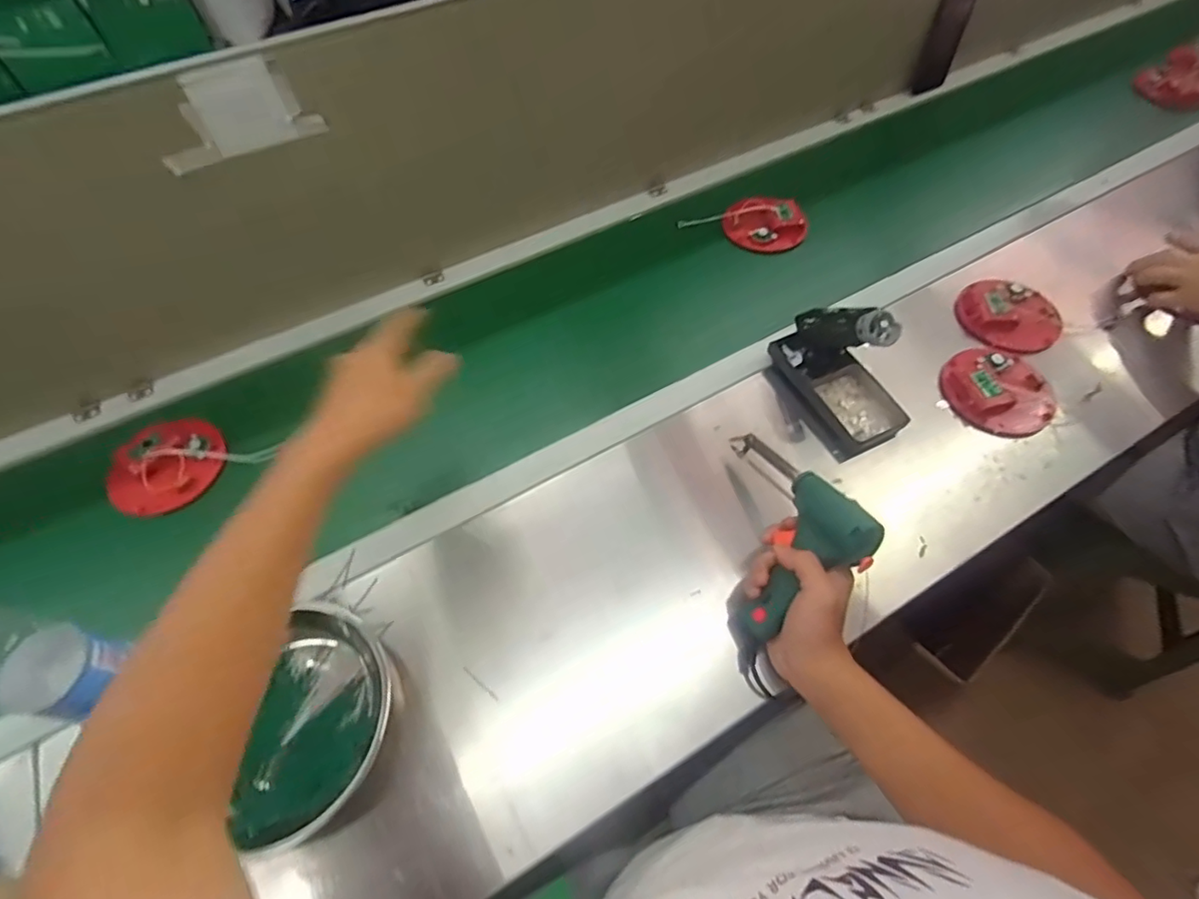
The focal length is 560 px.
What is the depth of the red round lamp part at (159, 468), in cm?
64.5
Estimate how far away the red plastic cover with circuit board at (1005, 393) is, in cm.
67.0
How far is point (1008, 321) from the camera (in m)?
0.716
